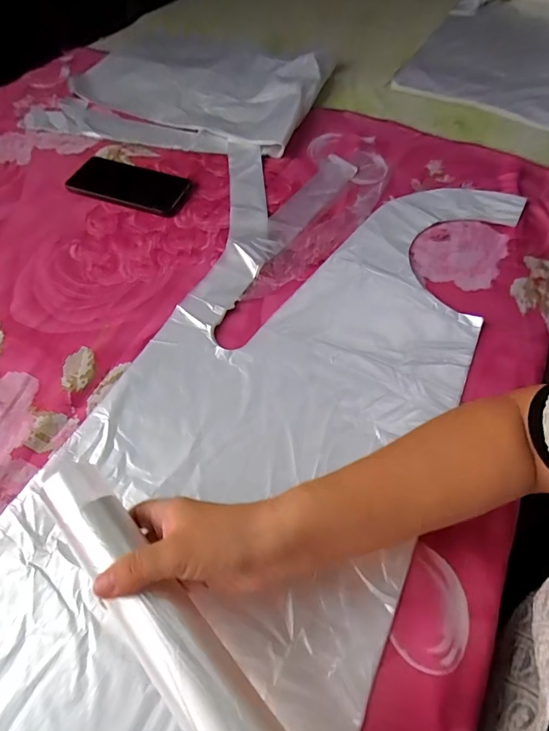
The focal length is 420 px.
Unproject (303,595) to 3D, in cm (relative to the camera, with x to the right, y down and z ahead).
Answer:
(2.2, 17.3, 31.5)

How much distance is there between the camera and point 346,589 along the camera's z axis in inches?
12.50

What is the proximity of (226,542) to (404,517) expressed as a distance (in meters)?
0.117

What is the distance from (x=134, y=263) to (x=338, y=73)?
20.31 inches

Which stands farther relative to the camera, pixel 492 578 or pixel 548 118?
pixel 548 118

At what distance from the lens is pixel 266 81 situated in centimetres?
67.5

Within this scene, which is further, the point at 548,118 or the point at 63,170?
the point at 548,118

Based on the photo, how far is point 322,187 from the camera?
0.578 metres

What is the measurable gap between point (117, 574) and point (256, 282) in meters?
0.335

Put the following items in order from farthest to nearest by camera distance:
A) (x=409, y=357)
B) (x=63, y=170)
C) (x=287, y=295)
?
(x=63, y=170)
(x=287, y=295)
(x=409, y=357)

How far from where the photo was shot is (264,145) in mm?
616

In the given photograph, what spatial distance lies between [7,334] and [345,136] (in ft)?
1.793

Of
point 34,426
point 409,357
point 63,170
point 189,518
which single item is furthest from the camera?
point 63,170

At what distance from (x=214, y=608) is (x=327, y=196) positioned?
0.504 m

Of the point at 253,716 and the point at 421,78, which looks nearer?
the point at 253,716

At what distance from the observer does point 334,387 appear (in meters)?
0.410

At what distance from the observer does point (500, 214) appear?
1.830 feet

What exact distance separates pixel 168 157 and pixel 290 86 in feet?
0.758

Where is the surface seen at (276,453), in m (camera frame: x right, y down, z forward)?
(0.002, 0.079, 0.375)

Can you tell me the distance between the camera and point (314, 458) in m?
0.375

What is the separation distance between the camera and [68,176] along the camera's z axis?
58.6 cm

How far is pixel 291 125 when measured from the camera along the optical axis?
624 mm

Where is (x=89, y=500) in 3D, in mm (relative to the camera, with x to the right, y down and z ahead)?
(-125, 92, 285)
